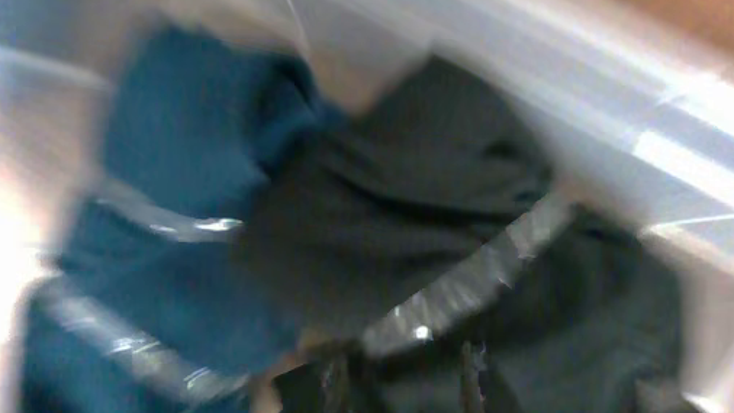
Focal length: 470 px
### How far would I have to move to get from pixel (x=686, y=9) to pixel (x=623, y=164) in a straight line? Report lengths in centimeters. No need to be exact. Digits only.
8

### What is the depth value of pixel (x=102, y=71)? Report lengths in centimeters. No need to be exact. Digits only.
26

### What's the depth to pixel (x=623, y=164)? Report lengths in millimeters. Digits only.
226

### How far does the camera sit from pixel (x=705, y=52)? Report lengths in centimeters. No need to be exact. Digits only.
22

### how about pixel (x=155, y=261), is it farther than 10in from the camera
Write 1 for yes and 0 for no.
0

